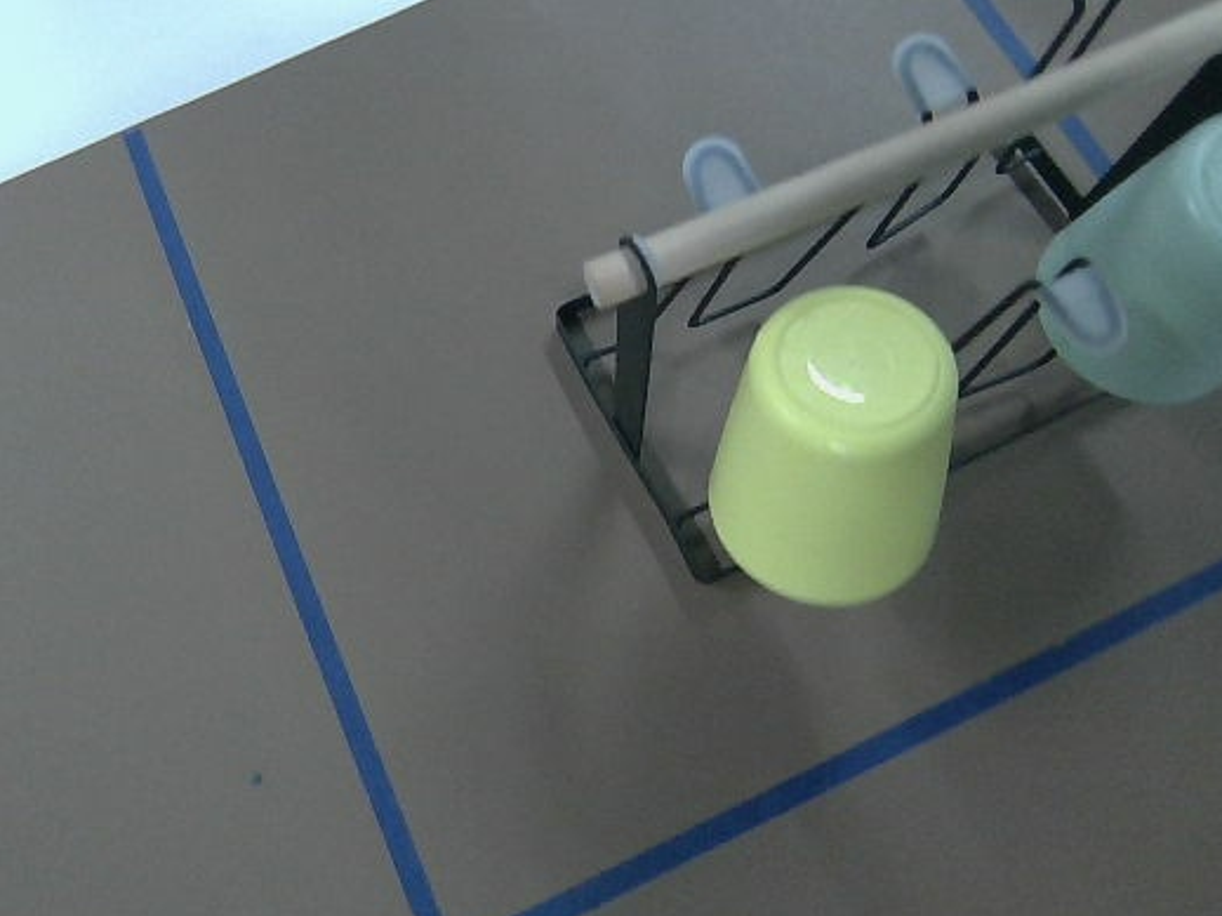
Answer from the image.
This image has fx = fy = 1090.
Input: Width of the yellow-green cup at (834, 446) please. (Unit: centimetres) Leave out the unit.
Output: 6.6
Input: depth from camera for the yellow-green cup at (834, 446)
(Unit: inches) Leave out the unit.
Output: 12.0
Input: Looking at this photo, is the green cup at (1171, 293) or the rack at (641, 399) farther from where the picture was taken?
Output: rack
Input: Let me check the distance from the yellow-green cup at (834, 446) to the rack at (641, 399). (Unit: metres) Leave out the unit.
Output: 0.118
